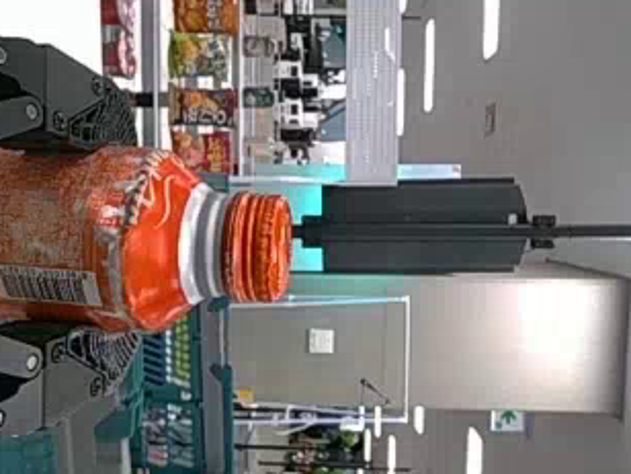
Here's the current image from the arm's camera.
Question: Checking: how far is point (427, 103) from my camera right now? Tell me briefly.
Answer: The camera is 6.09 m from point (427, 103).

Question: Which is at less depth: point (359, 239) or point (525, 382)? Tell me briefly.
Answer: I'd say point (359, 239).

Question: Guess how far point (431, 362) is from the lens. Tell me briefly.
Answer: Looks like 2.32 m.

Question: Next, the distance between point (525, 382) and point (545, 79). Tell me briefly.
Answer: ~2.15 m

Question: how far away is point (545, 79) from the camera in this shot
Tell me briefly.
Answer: Its depth is about 3.21 m.

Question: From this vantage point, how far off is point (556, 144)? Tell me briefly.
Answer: Somewhere near 3.04 m.

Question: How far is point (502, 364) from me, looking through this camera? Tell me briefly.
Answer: Roughly 2.30 m from the viewpoint.

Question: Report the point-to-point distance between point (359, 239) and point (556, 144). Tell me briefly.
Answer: 2.20 m

